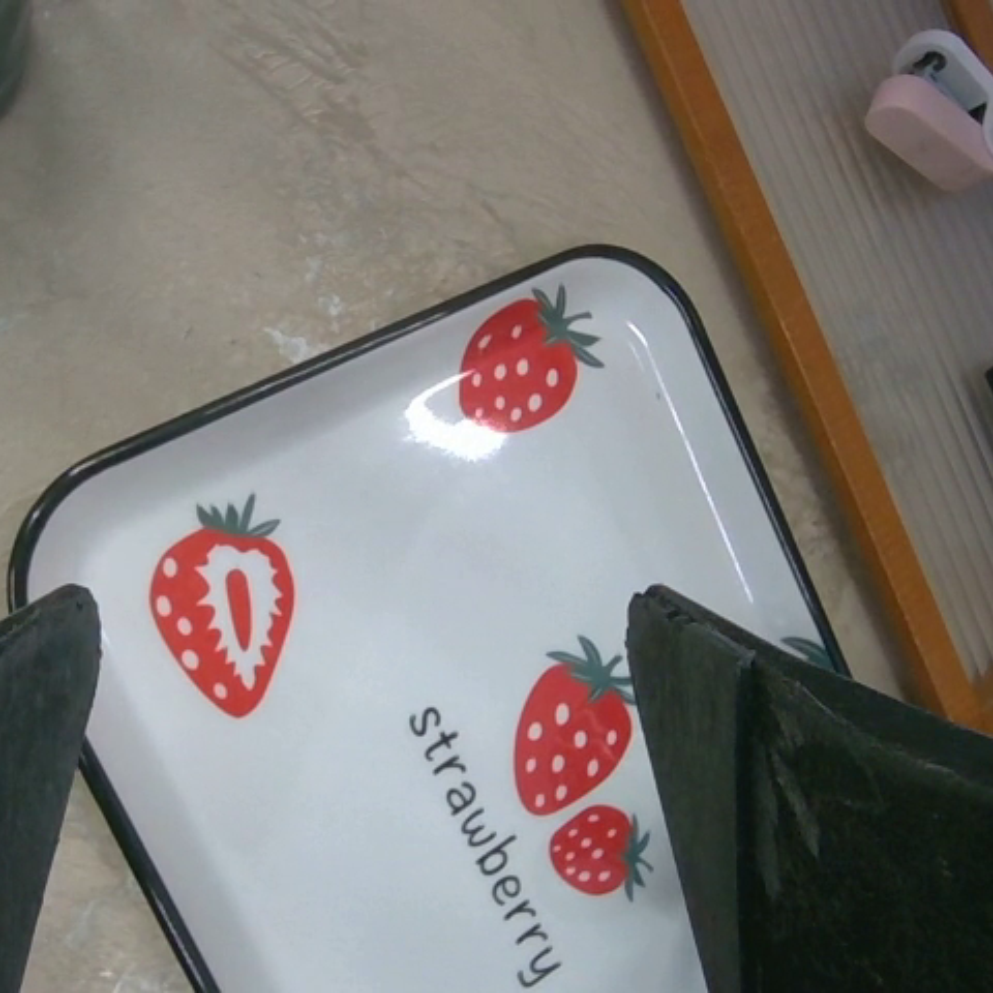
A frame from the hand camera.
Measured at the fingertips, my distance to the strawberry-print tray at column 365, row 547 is 155 millimetres.
